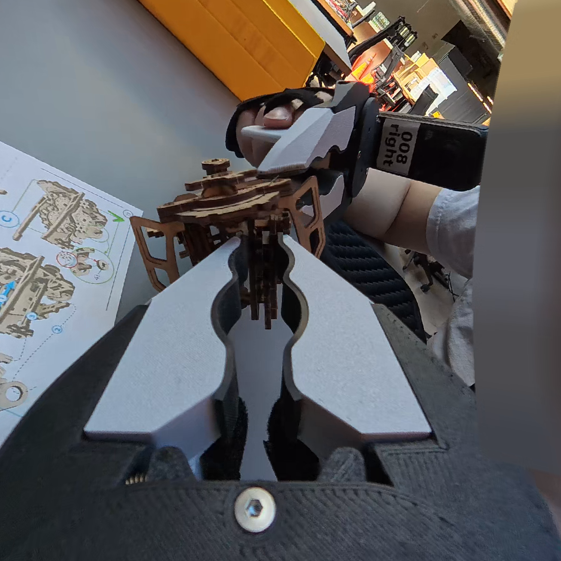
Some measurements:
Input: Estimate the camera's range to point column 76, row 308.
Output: 16.0 centimetres.
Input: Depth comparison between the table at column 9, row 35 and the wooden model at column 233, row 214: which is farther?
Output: The table.
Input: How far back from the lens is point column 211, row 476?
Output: 16.5 centimetres.
